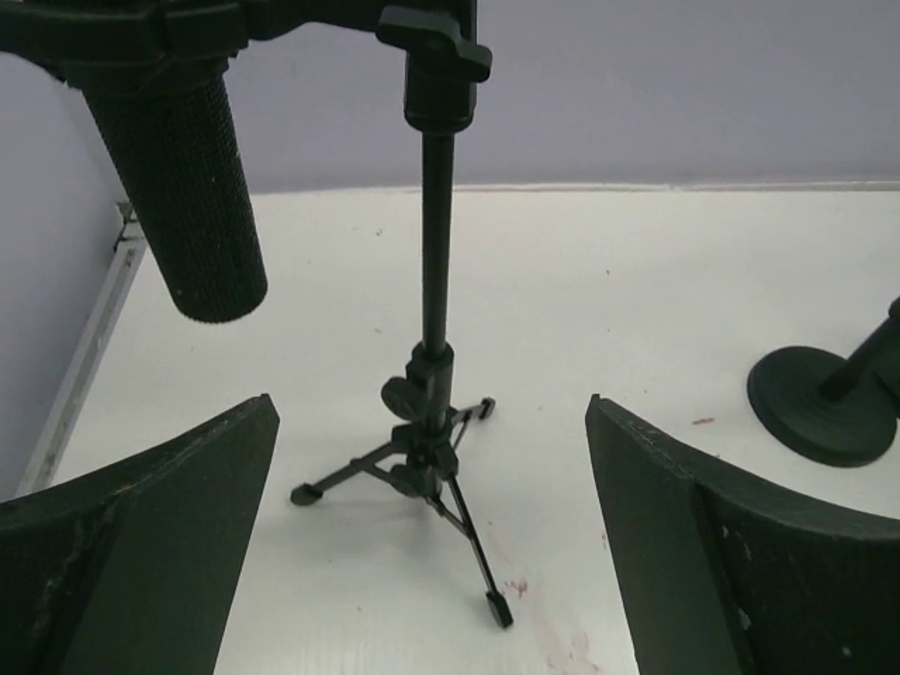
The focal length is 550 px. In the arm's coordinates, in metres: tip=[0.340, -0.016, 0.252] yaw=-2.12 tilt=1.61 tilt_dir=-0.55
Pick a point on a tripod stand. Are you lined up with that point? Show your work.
Tripod stand: pixel (439, 106)
Going straight down, the gripper lands at: (419, 642)
Offset right in the picture ≈ -0.001 m
Offset up in the picture ≈ 0.065 m
Picture right, in the arm's axes = (cos(yaw), sin(yaw)) = (cos(-2.12), sin(-2.12)) = (-0.522, -0.853)
Picture up, in the arm's axes = (-sin(yaw), cos(yaw)) = (0.853, -0.522)
Move = offset right · picture right + offset up · picture up = -0.001 · (-0.522, -0.853) + 0.065 · (0.853, -0.522) = (0.056, -0.033) m
Goal = tip + move = (0.340, -0.016) + (0.056, -0.033) = (0.396, -0.049) m
Length of the move = √(0.056² + (-0.033)²) = 0.065 m
Lined up (within 0.02 m)? 0.065 ≥ 0.02, so no
